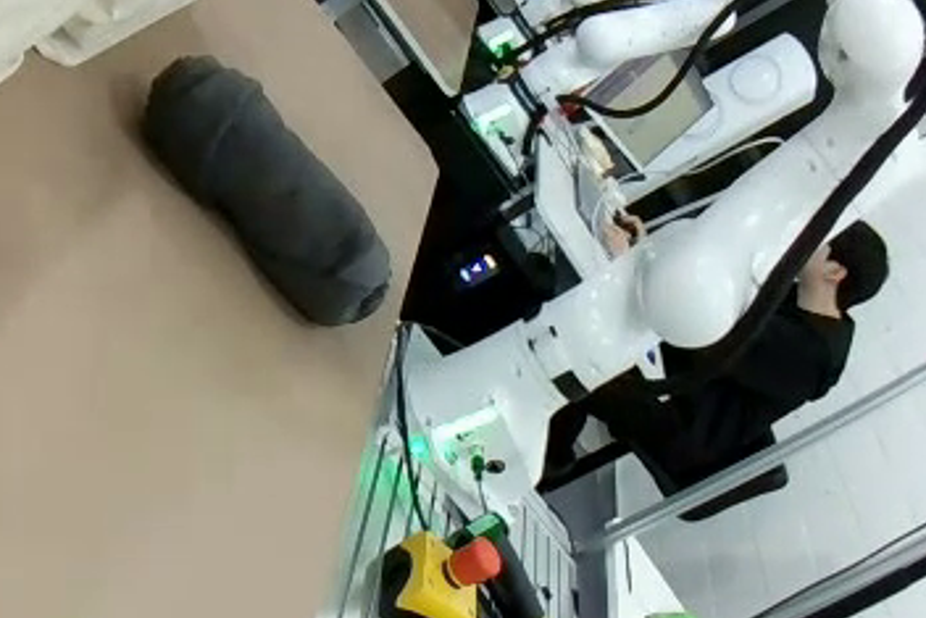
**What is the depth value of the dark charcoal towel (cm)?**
about 58 cm

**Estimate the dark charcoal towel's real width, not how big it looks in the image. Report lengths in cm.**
about 7 cm

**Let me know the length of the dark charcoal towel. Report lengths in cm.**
about 21 cm

